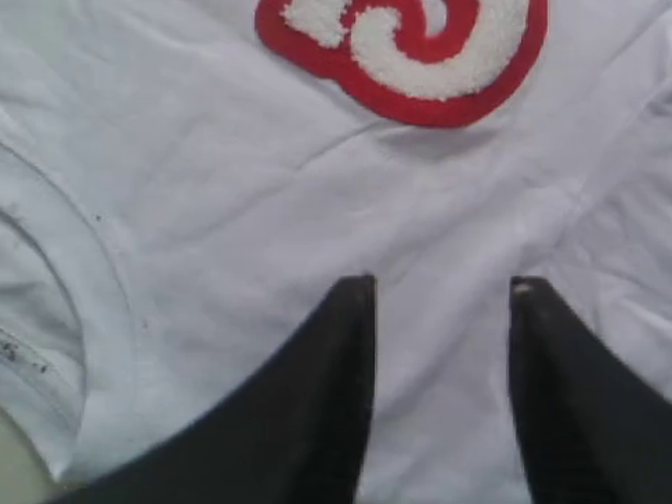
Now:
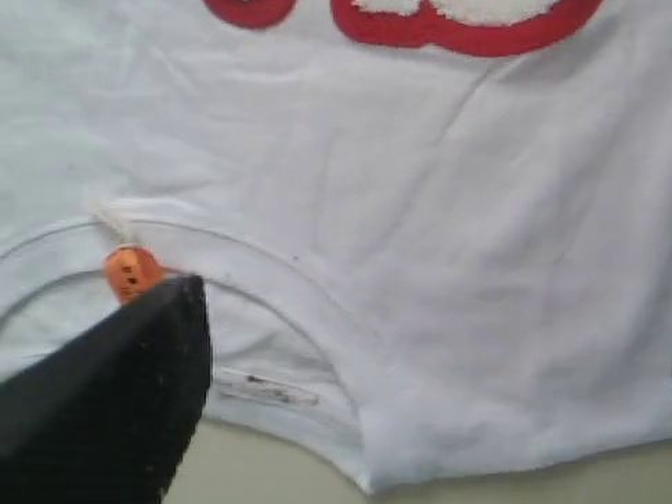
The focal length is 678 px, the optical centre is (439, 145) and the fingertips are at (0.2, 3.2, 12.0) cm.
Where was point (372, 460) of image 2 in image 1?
[78, 450]
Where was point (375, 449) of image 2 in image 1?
[86, 439]
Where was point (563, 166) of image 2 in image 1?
[398, 234]
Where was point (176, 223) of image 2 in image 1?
out of view
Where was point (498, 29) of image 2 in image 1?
[397, 96]
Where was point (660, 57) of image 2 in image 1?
[514, 178]
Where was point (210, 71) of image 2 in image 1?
[107, 5]
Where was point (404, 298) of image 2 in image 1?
[190, 298]
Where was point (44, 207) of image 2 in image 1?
out of view
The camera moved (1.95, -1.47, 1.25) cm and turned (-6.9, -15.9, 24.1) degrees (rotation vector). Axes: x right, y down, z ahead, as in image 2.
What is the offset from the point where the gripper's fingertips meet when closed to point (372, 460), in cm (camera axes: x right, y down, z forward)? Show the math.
Same point in image 1: (78, 450)
Lens distortion: small
With the camera's turn undone = (78, 450) rotated by (6.9, 15.9, -24.1) degrees = (417, 408)
Parallax in y = 408 - 460 = -52 px
Pixels from centre = 408 - 145 = 263 px
Depth = (focal length × move down - pixels from centre × move ahead) / parallax = (678 × (-1.47) - 263 × 1.25) / (-52) = (-996.66 - 328.75) / (-52) = -1325.41 / (-52) = 25.5 cm
Right of the camera = (x - centre x) × depth / focal length = (372 - 439) × 25.5 / 678 = -2.5 cm
Down from the camera = (y - centre y) × depth / focal length = (460 - 145) × 25.5 / 678 = 11.8 cm
Offset = (right, down, depth) - fingertips = (-2.5, 11.8, 25.5) - (0.2, 3.2, 12.0) = (-2.7, 8.6, 13.5) cm
If I closed now, would that point be between the fingertips? no
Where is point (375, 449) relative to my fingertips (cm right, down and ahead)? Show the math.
Same point in image 1: (86, 439)
Lens distortion: small
With the camera's turn undone = (86, 439) rotated by (6.9, 15.9, -24.1) degrees = (419, 398)
Parallax in y = 398 - 449 = -51 px
Pixels from centre = 398 - 145 = 253 px
Depth = (focal length × move down - pixels from centre × move ahead) / parallax = (678 × (-1.47) - 253 × 1.25) / (-51) = (-996.66 - 316.25) / (-51) = -1312.91 / (-51) = 25.7 cm
Right of the camera = (x - centre x) × depth / focal length = (375 - 439) × 25.7 / 678 = -2.4 cm
Down from the camera = (y - centre y) × depth / focal length = (449 - 145) × 25.7 / 678 = 11.5 cm
Offset = (right, down, depth) - fingertips = (-2.4, 11.5, 25.7) - (0.2, 3.2, 12.0) = (-2.6, 8.3, 13.7) cm
If I closed now, would that point be between the fingertips? no
